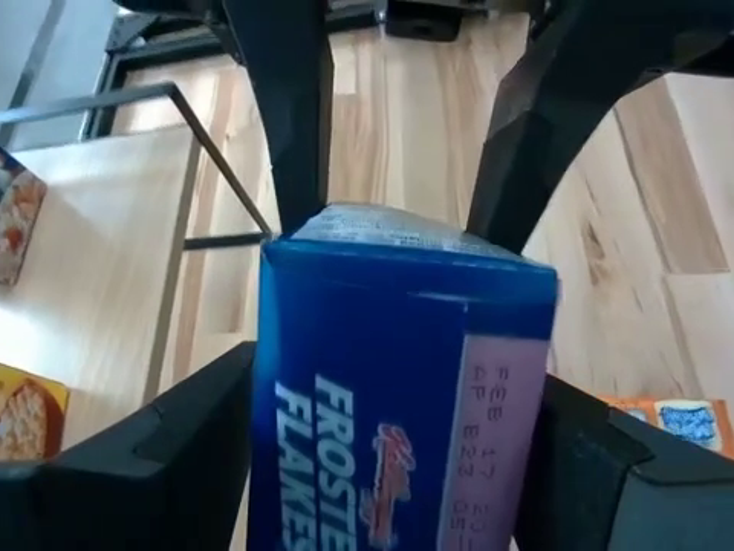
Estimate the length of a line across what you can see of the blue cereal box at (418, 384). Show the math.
Physical size ≈ 4.2 cm
Opposite edges: (254, 373), (541, 393)
Size in the image = sqrt((541 - 254)^2 + (393 - 373)^2) = 288 px
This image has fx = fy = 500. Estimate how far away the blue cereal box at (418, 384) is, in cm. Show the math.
Distance = focal length * physical size / size in the image = 500 * 4.2 / 288 = 7.3 cm
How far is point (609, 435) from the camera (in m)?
0.065
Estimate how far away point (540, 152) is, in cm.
10.4
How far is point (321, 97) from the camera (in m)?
0.109
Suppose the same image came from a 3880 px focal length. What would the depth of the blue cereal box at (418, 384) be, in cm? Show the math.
Distance = focal length * physical size / size in the image = 3880 * 4.2 / 288 = 56.6 cm
